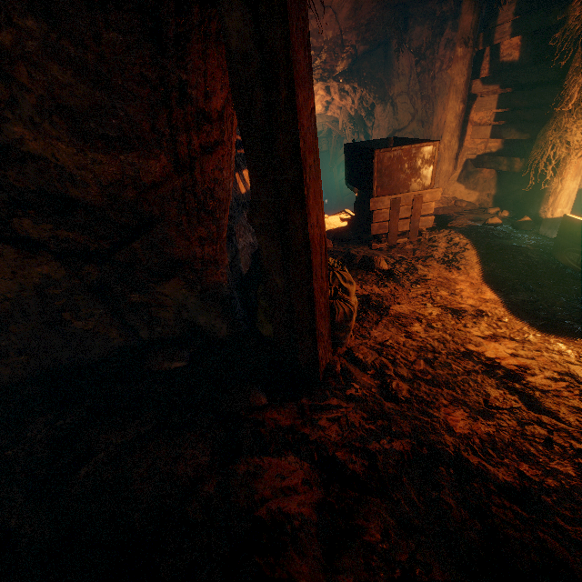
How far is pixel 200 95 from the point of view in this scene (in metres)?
2.14

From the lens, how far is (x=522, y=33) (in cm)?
470

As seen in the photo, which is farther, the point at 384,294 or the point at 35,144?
the point at 384,294

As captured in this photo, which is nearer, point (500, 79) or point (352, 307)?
point (352, 307)

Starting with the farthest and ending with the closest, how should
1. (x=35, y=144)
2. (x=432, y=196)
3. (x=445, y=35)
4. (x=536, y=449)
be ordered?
1. (x=445, y=35)
2. (x=432, y=196)
3. (x=35, y=144)
4. (x=536, y=449)

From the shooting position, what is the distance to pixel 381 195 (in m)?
4.63

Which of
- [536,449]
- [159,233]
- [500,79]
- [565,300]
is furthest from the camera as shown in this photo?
[500,79]

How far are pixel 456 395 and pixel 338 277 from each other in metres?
1.41

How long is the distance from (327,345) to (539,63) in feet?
19.9

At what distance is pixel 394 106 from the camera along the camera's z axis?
9172 mm

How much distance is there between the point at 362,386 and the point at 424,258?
274 cm

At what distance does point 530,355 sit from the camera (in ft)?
8.23

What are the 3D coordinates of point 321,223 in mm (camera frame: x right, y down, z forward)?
(203, -451, 1937)

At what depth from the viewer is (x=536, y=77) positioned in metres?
4.60

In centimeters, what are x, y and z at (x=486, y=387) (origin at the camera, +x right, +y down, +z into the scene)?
(152, 75, 227)

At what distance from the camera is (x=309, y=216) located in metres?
1.83

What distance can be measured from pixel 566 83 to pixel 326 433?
5.43 m

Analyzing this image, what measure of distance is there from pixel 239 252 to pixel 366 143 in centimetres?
332

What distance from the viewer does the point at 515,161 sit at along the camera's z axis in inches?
206

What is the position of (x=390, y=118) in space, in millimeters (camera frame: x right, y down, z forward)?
(3224, -5580, 9422)

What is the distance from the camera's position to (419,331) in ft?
9.98

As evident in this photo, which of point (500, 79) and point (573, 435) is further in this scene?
point (500, 79)

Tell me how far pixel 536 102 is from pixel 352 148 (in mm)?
2960
